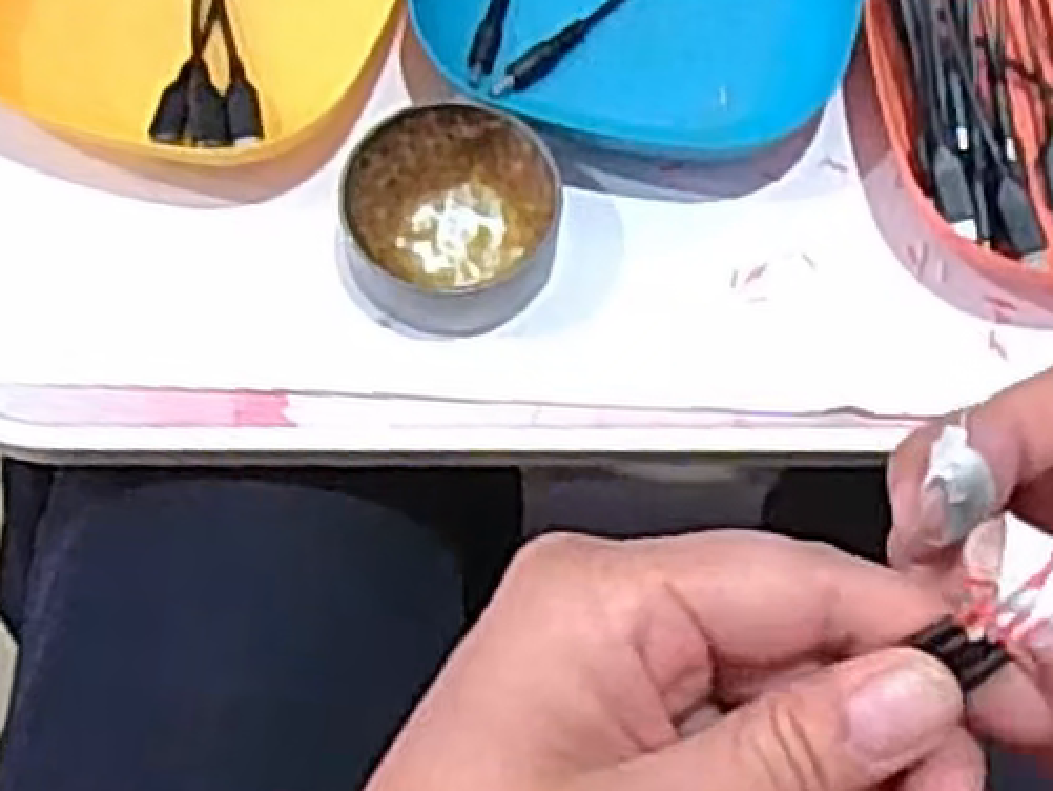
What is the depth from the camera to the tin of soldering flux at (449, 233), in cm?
45.9
